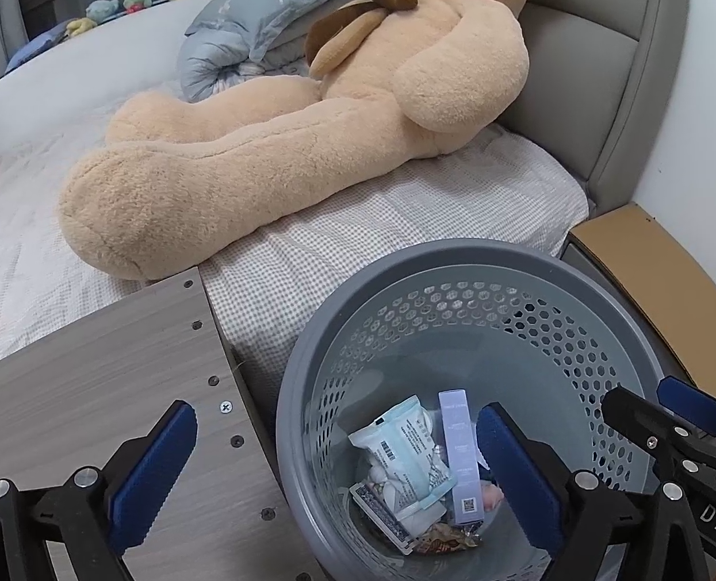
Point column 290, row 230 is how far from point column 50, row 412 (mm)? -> around 372 mm
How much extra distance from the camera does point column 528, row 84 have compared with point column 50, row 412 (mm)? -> around 451 mm
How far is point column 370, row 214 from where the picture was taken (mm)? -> around 507 mm
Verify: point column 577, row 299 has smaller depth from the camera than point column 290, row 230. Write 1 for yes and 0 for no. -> 1
